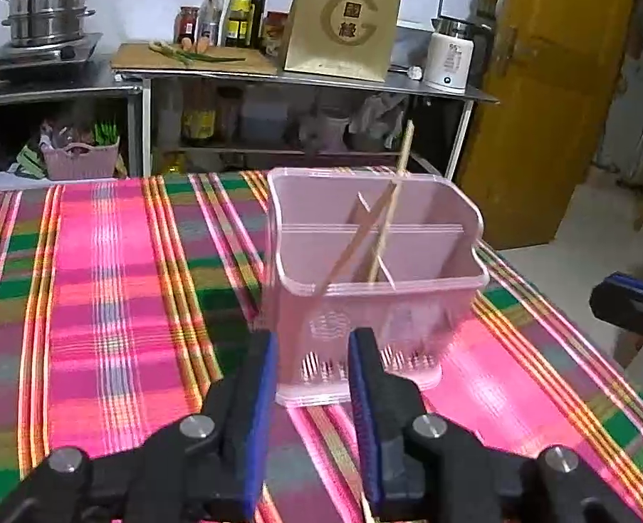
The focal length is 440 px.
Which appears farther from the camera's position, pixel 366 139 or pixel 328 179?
pixel 366 139

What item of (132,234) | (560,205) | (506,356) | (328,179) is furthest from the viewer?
(560,205)

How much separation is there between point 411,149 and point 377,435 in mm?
1731

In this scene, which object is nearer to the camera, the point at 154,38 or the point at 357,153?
the point at 154,38

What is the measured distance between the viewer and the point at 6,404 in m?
0.25

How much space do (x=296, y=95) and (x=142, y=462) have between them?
1.54 m

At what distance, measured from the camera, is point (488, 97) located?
1.30 metres

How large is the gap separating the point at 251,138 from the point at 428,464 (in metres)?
1.51

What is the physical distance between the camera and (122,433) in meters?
0.26

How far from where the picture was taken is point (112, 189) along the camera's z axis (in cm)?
51.0

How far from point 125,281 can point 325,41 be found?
3.097ft

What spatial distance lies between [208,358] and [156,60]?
956 millimetres

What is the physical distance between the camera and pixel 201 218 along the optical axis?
1.617ft

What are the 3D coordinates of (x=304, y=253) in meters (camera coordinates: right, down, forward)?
(-0.011, -0.005, 0.287)

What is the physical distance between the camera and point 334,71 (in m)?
1.14

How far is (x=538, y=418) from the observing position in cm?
32.4

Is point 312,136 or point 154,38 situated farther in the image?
point 312,136

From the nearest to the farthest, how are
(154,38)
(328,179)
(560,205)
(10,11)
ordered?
(328,179)
(10,11)
(154,38)
(560,205)

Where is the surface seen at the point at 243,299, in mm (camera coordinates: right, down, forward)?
(-71, 35, 396)

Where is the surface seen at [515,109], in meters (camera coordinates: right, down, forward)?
(0.743, -0.563, 1.475)

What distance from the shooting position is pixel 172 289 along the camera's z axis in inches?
15.23

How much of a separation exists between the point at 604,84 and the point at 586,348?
182.1 cm

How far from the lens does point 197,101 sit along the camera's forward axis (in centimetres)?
134.4
